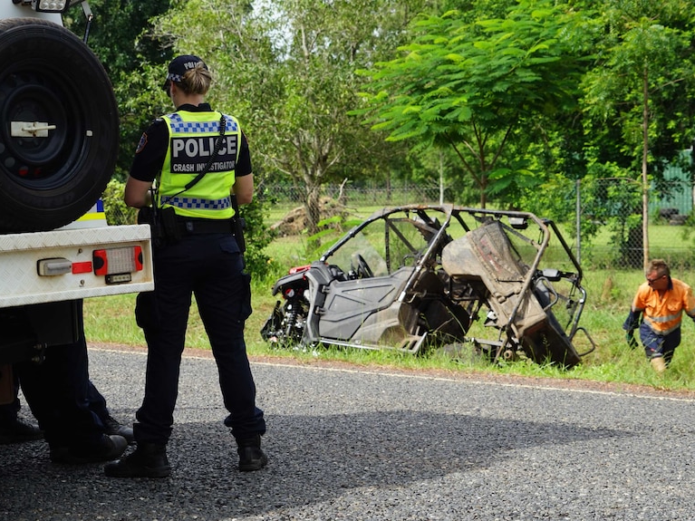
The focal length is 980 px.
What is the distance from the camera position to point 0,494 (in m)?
4.77

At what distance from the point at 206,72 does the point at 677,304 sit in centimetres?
688

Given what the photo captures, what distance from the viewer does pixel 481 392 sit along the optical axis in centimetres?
768

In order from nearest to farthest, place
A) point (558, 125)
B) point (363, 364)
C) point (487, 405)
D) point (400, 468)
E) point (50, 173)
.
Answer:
point (50, 173) < point (400, 468) < point (487, 405) < point (363, 364) < point (558, 125)

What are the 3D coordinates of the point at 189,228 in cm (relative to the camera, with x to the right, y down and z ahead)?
(-78, -16, 487)

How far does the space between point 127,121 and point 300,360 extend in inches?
796

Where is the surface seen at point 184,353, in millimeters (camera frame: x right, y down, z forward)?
(-1758, 1006, 10567)

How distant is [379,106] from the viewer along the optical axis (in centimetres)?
1772

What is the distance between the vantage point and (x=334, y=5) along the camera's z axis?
23891 millimetres

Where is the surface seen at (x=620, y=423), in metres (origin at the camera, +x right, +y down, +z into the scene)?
(1.79, 1.07, 6.41)

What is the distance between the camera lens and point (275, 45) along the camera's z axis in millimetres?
23817

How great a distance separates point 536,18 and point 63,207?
40.8 ft

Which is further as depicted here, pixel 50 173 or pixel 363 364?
pixel 363 364

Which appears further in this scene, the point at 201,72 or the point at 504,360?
the point at 504,360

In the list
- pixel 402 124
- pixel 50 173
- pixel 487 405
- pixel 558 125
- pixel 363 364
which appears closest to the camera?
pixel 50 173

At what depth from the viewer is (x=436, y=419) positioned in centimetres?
646

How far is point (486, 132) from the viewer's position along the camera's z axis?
15612mm

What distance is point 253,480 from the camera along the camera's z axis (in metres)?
4.93

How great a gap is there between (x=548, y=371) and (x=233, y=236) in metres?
4.85

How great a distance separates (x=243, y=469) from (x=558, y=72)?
11.9m

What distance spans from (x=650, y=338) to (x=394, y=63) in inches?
283

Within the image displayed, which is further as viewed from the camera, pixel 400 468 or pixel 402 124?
pixel 402 124

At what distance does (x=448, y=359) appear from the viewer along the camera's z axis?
9.67 metres
